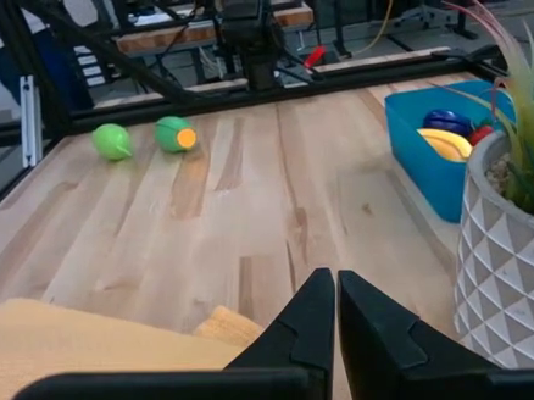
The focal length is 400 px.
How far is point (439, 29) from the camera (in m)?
4.585
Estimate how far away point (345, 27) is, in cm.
452.1
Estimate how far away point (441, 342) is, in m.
0.067
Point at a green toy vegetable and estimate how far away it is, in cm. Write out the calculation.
Position in the image: (111, 142)
Opposite edges: (106, 125), (117, 159)
Apparent size = sqrt((117 - 106)^2 + (159 - 125)^2) = 36 px
Real size: about 5.4 cm
Depth = focal length * real size / apparent size = 400 * 5.4 / 36 = 60.0 cm
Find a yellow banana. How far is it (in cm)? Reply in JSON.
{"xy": [450, 144], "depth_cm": 43.1}
